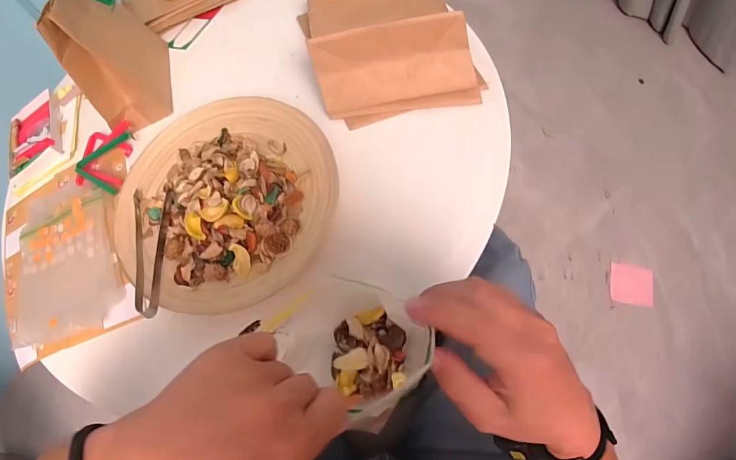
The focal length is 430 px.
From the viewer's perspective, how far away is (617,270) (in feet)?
3.444

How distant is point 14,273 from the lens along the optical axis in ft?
1.780

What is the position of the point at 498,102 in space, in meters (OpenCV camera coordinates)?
(0.184, -0.174, 0.558)

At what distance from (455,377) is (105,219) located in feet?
1.747

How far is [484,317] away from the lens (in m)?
0.240

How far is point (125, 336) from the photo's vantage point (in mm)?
476

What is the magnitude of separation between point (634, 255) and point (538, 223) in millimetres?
315

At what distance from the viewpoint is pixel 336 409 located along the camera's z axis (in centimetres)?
23.7

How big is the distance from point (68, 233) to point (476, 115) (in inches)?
24.15

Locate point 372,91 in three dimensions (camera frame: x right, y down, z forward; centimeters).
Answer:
(1.0, -18.1, 54.8)

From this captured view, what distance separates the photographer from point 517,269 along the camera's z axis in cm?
57.1

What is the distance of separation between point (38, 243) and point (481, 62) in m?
0.737

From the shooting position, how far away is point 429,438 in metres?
0.559

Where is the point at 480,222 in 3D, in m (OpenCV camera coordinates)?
(0.132, -0.010, 0.496)

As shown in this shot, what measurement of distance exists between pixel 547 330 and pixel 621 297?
0.973 meters

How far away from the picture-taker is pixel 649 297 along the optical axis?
101.2 cm

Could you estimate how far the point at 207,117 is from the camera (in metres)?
0.545
